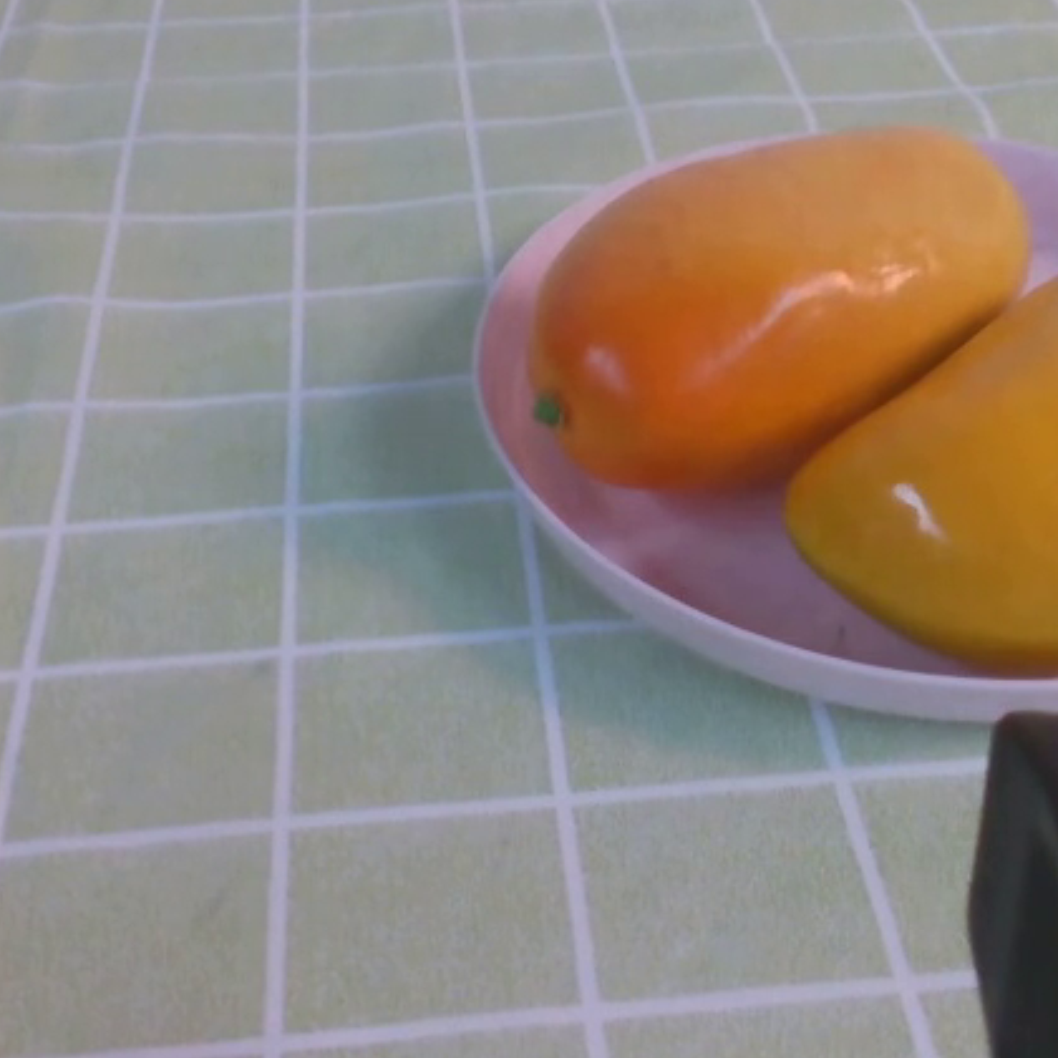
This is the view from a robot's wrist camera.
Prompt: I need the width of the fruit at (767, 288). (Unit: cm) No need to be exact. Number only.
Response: 6

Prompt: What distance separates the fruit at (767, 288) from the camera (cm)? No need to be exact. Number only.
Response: 28

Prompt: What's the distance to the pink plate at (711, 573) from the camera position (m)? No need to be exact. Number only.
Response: 0.30

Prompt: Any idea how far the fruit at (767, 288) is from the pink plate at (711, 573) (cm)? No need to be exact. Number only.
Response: 6

